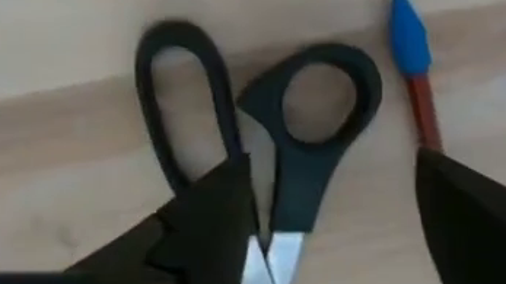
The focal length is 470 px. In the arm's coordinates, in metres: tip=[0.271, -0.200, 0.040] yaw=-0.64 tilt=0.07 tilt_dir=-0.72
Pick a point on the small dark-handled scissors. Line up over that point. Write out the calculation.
Small dark-handled scissors: pixel (305, 159)
Going straight down, the gripper lands at: (302, 79)
Error right in the picture: about 0.000 m
Error up in the picture: about -0.026 m
Picture right, in the arm's axes = (cos(yaw), sin(yaw)) = (cos(-0.64), sin(-0.64)) = (0.802, -0.597)
Picture up, in the arm's axes = (-sin(yaw), cos(yaw)) = (0.597, 0.802)
Move = error right * picture right + error up * picture up = 0.000 * (0.802, -0.597) + (-0.026) * (0.597, 0.802) = (-0.016, -0.021) m
Target = tip + move = (0.271, -0.200) + (-0.016, -0.021) = (0.255, -0.221) m
Length of the move = sqrt((-0.016)^2 + (-0.021)^2) = 0.026 m
Lined up to begin with (within 0.02 m)? 0.026 >= 0.02, so no
